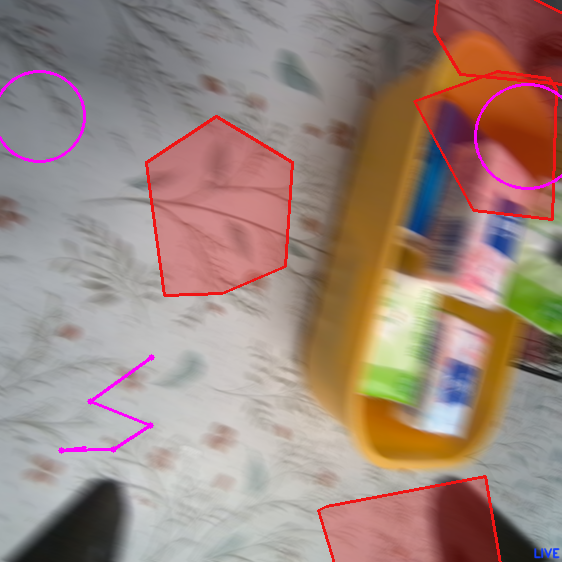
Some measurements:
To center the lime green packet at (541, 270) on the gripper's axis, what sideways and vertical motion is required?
right 0.158 meters and up 0.001 meters
